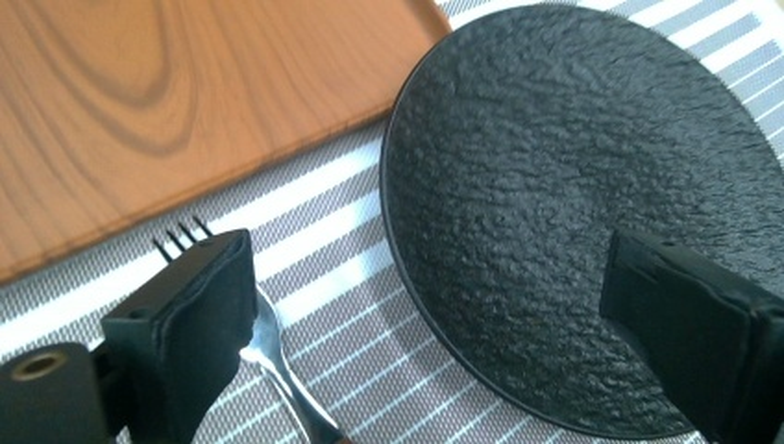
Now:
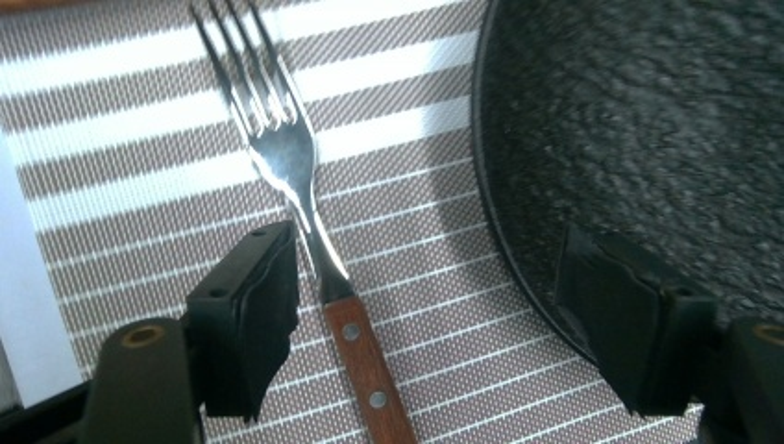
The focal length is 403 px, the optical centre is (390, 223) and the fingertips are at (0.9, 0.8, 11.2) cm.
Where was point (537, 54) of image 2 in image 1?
[429, 193]
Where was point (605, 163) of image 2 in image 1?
[514, 255]
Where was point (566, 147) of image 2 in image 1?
[478, 253]
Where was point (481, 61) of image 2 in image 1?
[388, 213]
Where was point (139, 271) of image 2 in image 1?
out of view
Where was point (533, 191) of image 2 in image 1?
[464, 296]
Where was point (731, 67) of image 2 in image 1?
[574, 158]
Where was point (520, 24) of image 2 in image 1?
[409, 177]
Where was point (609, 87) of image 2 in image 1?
[493, 199]
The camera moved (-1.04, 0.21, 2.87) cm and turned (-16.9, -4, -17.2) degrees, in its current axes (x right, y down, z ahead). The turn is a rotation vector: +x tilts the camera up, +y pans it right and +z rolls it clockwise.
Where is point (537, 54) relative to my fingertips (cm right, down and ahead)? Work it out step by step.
In image 1: (429, 193)
Lens distortion: small
Without the rotation = (429, 193) rotated by (16.9, 4, 17.2) degrees = (487, 87)
Parallax in x = 487 - 537 = -50 px
Pixels from centre = 487 - 390 = 97 px
Depth = (focal length × move right - pixels from centre × move ahead) / parallax = (403 × (-1.04) - 97 × 2.87) / (-50) = (-419.12 - 278.39) / (-50) = -697.51 / (-50) = 14.0 cm
Right of the camera = (x - centre x) × depth / focal length = (537 - 390) × 14.0 / 403 = 5.1 cm
Down from the camera = (y - centre y) × depth / focal length = (54 - 223) × 14.0 / 403 = -5.9 cm
Offset = (right, down, depth) - fingertips = (5.1, -5.9, 14.0) - (0.9, 0.8, 11.2) = (4.2, -6.7, 2.8) cm
Between the fingers? no
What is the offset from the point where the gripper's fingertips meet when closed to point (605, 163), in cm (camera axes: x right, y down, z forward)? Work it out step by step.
In image 1: (514, 255)
Lens distortion: small
Without the rotation = (514, 255) rotated by (16.9, 4, 17.2) degrees = (549, 177)
Parallax in x = 549 - 605 = -56 px
Pixels from centre = 549 - 390 = 159 px
Depth = (focal length × move right - pixels from centre × move ahead) / parallax = (403 × (-1.04) - 159 × 2.87) / (-56) = (-419.12 - 456.33) / (-56) = -875.45 / (-56) = 15.6 cm
Right of the camera = (x - centre x) × depth / focal length = (605 - 390) × 15.6 / 403 = 8.3 cm
Down from the camera = (y - centre y) × depth / focal length = (163 - 223) × 15.6 / 403 = -2.3 cm
Offset = (right, down, depth) - fingertips = (8.3, -2.3, 15.6) - (0.9, 0.8, 11.2) = (7.4, -3.1, 4.4) cm
Between the fingers? no
